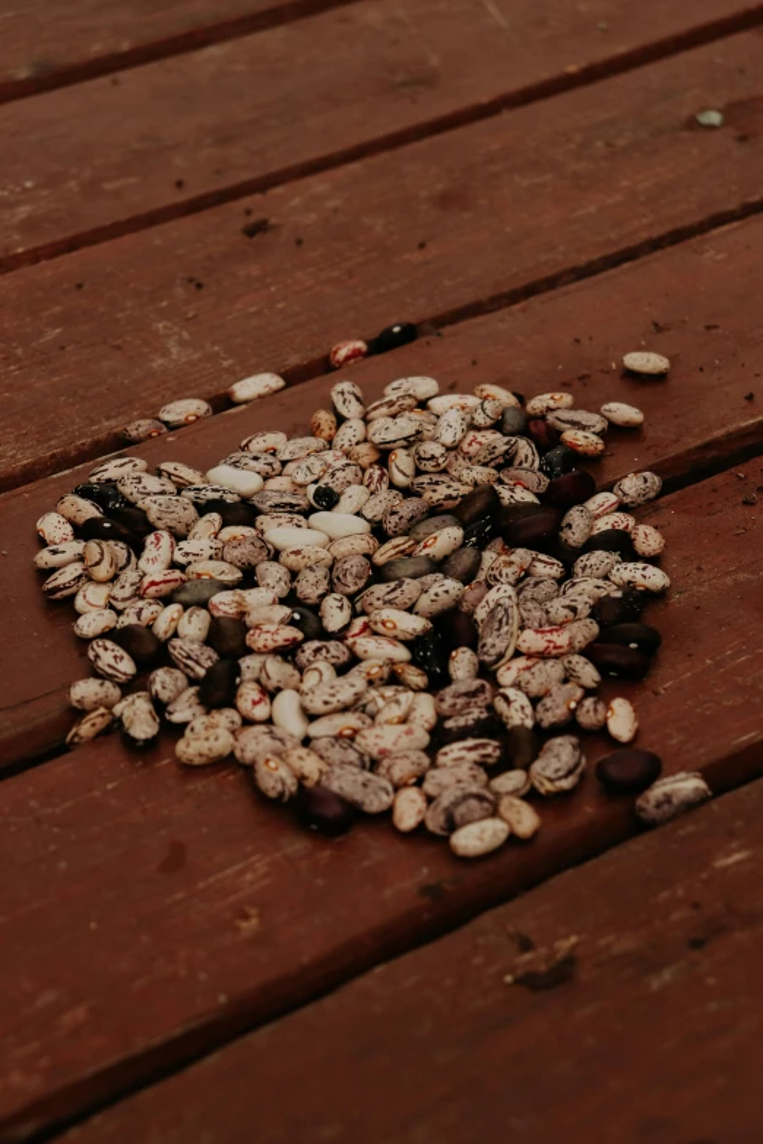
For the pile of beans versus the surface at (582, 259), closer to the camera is the pile of beans.
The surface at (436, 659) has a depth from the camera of 56.8 cm.
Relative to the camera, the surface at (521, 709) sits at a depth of 54.7 cm.
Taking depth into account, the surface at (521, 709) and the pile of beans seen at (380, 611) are 5.5 cm apart.
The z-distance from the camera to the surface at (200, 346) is 68.6 cm.
